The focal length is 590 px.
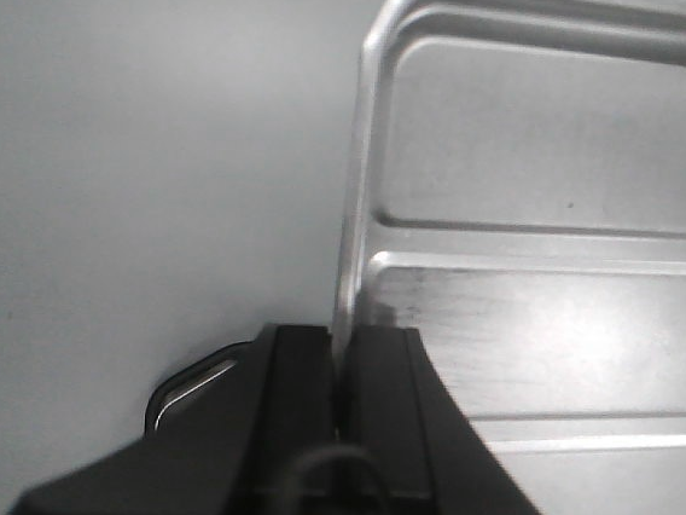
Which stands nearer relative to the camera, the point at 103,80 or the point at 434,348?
the point at 434,348

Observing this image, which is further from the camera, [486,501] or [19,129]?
[19,129]

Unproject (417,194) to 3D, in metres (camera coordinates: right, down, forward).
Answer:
(0.018, -0.015, 0.141)

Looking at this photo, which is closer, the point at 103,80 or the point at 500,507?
the point at 500,507

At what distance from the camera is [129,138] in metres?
0.982

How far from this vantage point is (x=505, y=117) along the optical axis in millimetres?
142

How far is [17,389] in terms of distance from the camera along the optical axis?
972 mm

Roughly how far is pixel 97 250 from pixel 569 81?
0.958 m

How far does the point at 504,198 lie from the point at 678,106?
0.166 feet

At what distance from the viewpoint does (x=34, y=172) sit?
96.3cm

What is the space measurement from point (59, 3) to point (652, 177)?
1045 mm

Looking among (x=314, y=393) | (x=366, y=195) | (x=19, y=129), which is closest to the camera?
(x=314, y=393)

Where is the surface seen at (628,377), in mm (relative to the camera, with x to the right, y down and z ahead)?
(78, 33, 167)

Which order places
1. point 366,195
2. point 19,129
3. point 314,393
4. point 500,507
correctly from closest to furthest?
point 500,507, point 314,393, point 366,195, point 19,129

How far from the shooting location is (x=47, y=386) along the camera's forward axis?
38.55 inches

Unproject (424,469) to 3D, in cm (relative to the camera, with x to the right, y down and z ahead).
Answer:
(1.0, 2.7, 7.6)

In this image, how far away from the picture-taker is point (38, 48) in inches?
37.56

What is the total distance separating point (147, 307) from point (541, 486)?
923 mm

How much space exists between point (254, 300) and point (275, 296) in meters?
0.040

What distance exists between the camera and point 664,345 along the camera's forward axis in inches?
6.56

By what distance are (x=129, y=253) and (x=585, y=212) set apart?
3.085ft

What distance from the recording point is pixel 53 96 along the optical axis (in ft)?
3.157

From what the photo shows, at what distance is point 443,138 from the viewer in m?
0.140
